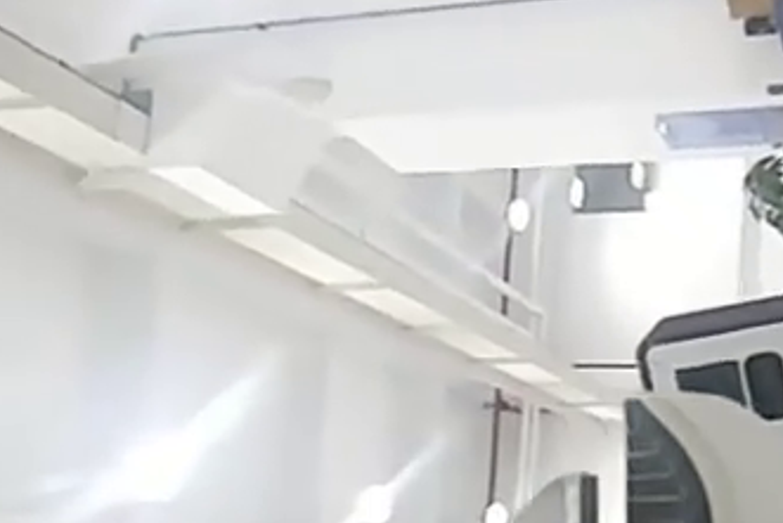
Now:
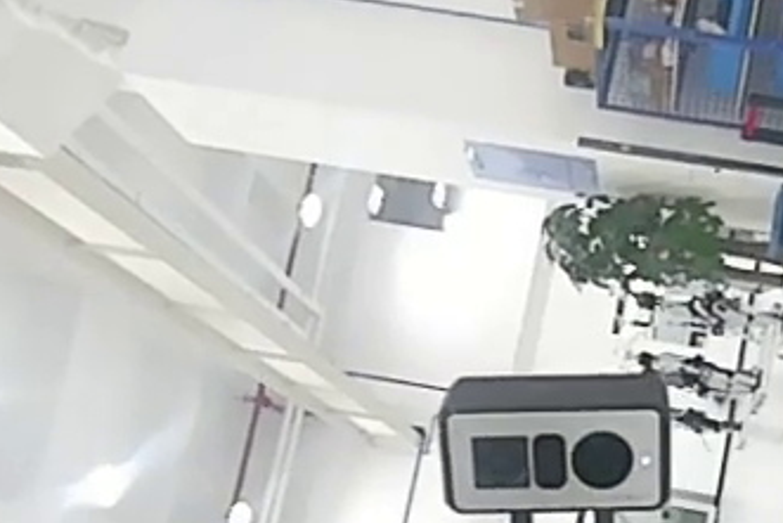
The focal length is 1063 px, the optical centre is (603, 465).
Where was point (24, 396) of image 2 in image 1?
[292, 433]
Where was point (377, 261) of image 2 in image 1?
[587, 252]
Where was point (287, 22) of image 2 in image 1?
[469, 37]
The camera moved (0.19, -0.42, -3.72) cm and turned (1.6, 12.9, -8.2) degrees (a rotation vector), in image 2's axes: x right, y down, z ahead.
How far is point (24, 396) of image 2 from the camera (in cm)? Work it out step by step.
Same point in image 1: (292, 433)
Lens distortion: small
Corrected for the turn = (292, 433) rotated by (-1.6, -12.9, 8.2) degrees = (17, 394)
Disparity in x = 17 − 24 = -7 px, too small to triangulate
Depth by eye ≈ 567.3 cm
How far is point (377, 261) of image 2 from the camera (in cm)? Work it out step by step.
Same point in image 1: (587, 252)
Lens distortion: small
Corrected for the turn = (587, 252) rotated by (-1.6, -12.9, 8.2) degrees = (374, 260)
Disparity in x = 374 − 377 = -3 px, too small to triangulate
Depth by eye ≈ 727.3 cm
